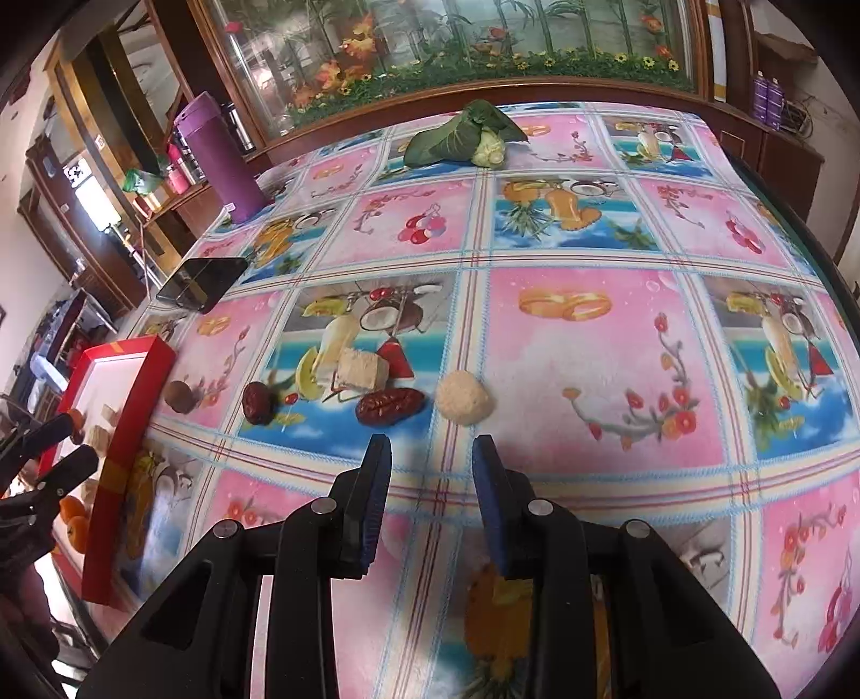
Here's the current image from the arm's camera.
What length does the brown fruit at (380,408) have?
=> 0.033 m end to end.
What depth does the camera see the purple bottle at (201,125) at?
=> It's roughly 0.279 m from the lens.
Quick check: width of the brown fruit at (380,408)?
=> Best guess: 0.016 m.
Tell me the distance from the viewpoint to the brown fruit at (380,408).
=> Roughly 0.150 m from the viewpoint.
